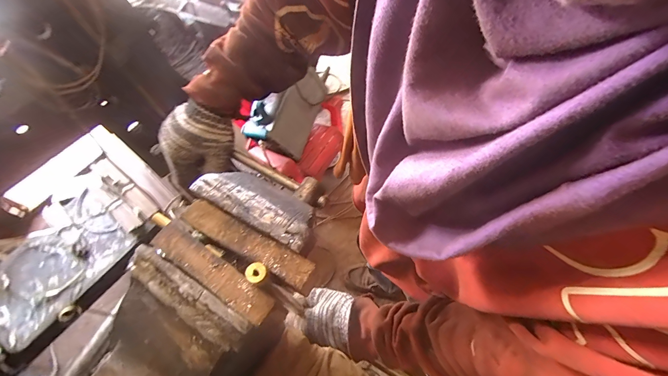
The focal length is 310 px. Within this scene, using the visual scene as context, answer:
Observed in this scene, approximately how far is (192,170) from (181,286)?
0.212 meters

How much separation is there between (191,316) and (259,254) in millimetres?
68

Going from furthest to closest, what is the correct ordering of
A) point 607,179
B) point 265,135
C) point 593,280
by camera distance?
point 265,135 → point 593,280 → point 607,179

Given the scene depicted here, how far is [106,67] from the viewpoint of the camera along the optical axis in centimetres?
67.6

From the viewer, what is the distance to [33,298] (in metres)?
0.876

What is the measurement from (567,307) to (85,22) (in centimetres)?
86.1

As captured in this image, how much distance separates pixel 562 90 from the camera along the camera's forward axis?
0.397 feet

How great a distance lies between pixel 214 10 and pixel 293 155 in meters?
0.619

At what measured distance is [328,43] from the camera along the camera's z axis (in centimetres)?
41.8

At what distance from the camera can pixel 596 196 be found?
0.127 m

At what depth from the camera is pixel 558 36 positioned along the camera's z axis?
0.385 feet

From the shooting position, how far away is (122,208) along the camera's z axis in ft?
3.246

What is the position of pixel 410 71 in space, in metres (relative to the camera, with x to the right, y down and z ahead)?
(0.043, -0.066, 0.174)

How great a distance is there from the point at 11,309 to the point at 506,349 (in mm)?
1215

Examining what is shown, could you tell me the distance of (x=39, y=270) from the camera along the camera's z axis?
0.912 meters

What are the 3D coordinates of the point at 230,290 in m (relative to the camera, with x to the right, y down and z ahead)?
(-0.082, 0.081, 0.244)

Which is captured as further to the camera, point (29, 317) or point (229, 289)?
point (29, 317)

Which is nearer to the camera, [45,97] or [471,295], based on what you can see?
[471,295]

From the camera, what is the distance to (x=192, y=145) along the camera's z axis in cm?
40.1

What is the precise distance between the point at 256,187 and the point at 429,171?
0.168 meters

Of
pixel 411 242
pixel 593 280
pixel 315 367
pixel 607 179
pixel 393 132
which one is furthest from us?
pixel 315 367

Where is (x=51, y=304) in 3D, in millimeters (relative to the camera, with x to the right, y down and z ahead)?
(-806, 332, 876)

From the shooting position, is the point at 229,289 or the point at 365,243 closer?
the point at 229,289
